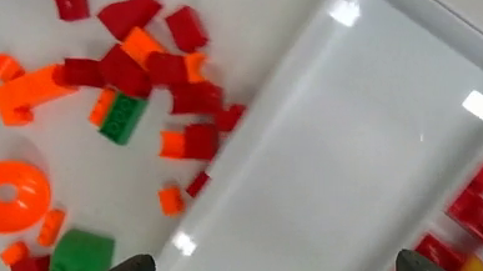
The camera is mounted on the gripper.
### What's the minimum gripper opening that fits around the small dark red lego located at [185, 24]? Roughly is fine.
2 centimeters

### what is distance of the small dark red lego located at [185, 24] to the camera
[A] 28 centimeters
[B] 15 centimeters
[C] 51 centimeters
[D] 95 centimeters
A

